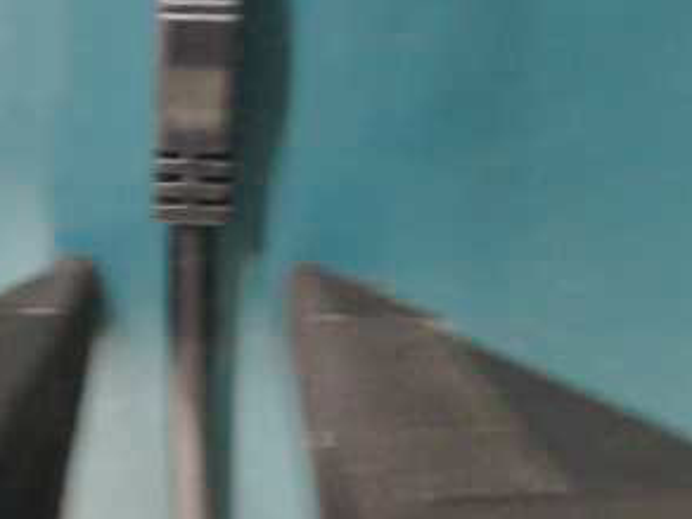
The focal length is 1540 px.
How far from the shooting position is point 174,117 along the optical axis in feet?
0.466

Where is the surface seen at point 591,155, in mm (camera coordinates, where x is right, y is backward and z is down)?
(25, -160, -11)

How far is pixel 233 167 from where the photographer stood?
157mm

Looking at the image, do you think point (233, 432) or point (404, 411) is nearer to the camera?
point (404, 411)

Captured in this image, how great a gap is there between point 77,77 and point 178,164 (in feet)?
0.058

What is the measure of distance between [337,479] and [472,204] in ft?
0.126

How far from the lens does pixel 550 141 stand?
0.159 meters

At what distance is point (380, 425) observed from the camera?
115 mm

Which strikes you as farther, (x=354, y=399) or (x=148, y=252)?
(x=148, y=252)

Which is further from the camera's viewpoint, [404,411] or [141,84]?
[141,84]

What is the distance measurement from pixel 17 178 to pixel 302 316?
3.4 cm

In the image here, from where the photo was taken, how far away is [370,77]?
0.155m

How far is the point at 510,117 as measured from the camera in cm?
15.8

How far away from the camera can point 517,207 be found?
16.1cm

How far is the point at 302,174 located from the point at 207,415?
1.11 inches

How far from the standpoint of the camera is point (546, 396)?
115 mm

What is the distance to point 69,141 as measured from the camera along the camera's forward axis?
0.510 ft

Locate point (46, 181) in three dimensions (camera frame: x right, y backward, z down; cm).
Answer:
(-3.1, -15.7, -0.8)

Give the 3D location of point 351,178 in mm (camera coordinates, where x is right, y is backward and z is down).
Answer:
(1, -159, -8)

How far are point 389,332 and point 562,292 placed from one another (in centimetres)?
4.0

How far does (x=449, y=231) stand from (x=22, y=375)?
58 millimetres
